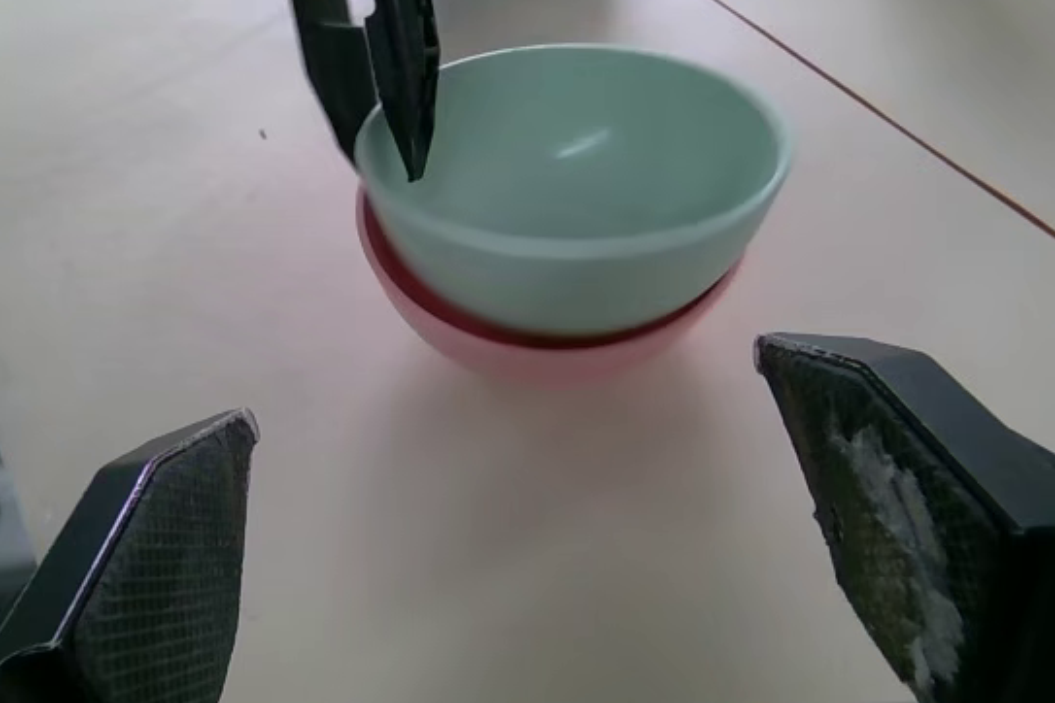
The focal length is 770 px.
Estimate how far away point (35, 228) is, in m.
0.334
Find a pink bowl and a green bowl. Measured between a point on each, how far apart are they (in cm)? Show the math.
Pink bowl: at (502, 354), depth ≈ 22.6 cm
Green bowl: at (601, 179), depth ≈ 27.4 cm
Difference in the image plane ≈ 7.4 cm
Depth difference = 27.4 - 22.6 = 4.8 cm
Straight-line distance = √(difference in the image plane² + depth difference²) = √(7.4² + 4.8²) = 8.8 cm
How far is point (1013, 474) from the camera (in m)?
0.061
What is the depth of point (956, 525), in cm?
6.2
